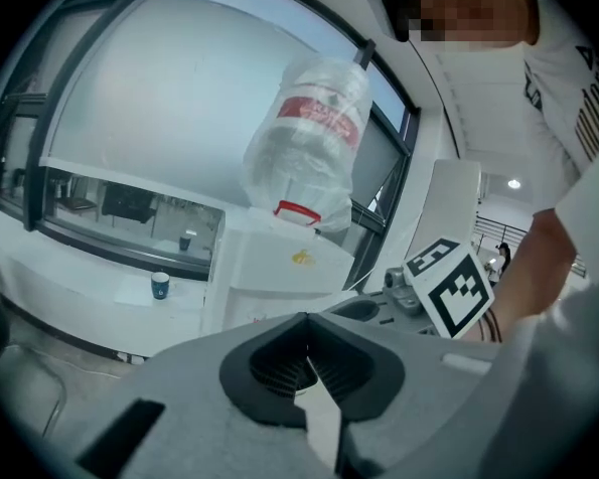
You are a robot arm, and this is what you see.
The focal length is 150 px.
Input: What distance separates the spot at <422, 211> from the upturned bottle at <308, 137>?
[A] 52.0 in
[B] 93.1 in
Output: [A] 52.0 in
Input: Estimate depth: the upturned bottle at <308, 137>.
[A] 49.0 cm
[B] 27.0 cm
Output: [B] 27.0 cm
